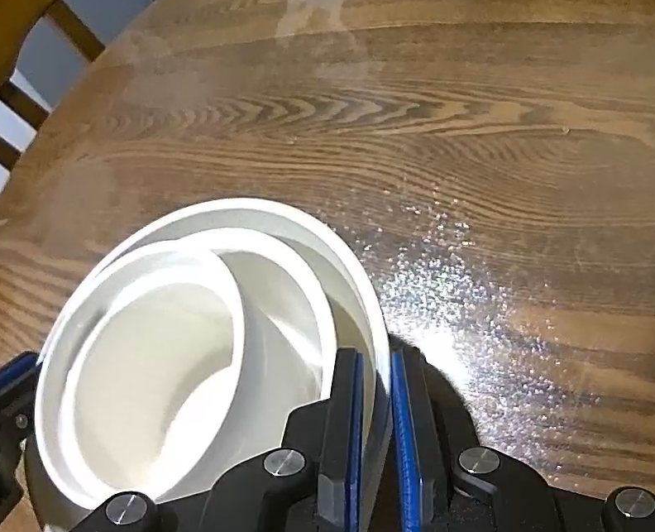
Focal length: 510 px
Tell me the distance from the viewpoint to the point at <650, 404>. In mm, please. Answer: 151 mm.
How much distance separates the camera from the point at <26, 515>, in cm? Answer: 22 cm.
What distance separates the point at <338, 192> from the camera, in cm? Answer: 25 cm.
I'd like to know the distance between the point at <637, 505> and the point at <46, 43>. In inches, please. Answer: 64 in.
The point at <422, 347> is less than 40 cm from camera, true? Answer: Yep.
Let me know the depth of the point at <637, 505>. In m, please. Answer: 0.06 m.
